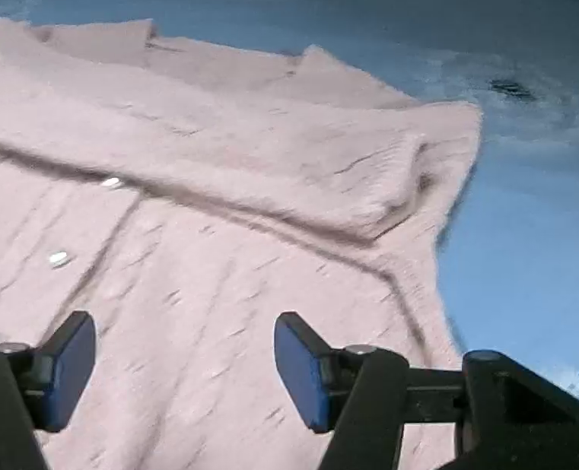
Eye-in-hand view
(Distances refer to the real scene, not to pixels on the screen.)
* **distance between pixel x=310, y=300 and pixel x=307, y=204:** 6 cm
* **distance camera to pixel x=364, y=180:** 31 cm
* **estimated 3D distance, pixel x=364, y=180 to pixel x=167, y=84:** 17 cm
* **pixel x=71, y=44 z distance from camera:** 47 cm
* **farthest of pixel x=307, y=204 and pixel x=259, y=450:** pixel x=307, y=204
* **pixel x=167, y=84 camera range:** 39 cm
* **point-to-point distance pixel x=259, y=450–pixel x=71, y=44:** 41 cm
